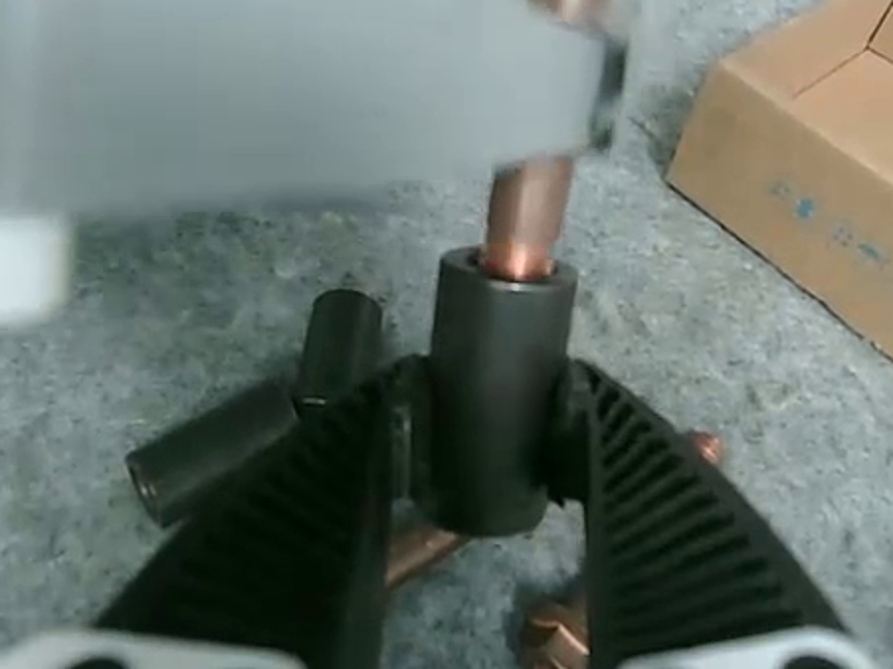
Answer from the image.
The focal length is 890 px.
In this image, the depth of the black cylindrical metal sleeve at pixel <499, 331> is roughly 4 inches.
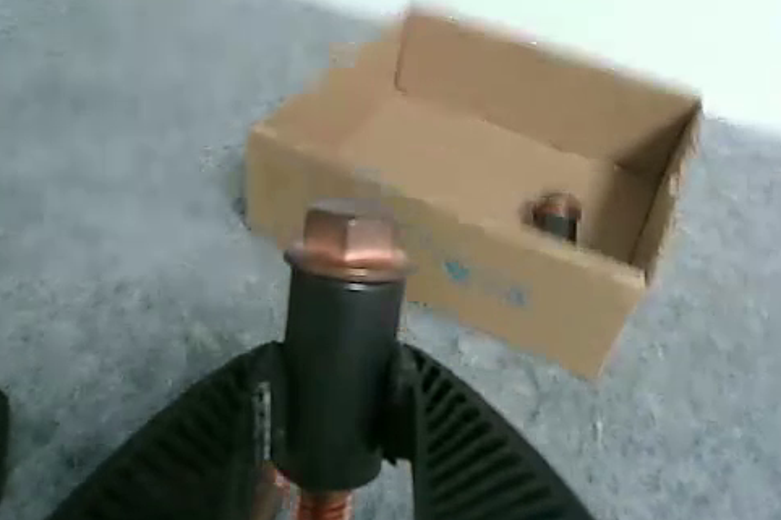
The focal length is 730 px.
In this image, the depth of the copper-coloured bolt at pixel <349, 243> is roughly 4 inches.
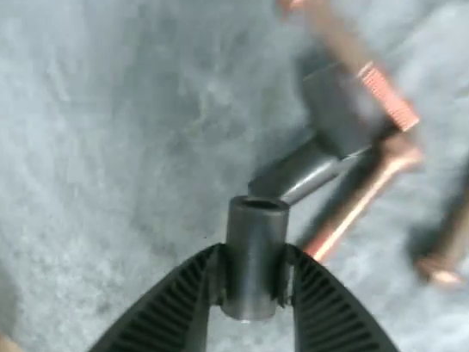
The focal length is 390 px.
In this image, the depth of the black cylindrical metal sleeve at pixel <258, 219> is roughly 5 inches.
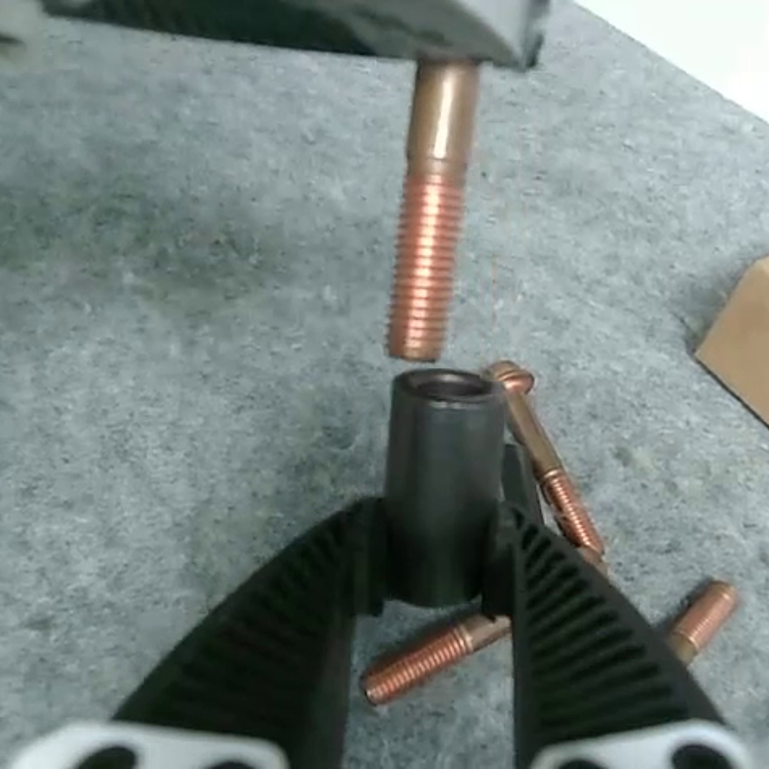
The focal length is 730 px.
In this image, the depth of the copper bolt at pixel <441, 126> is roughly 4 inches.
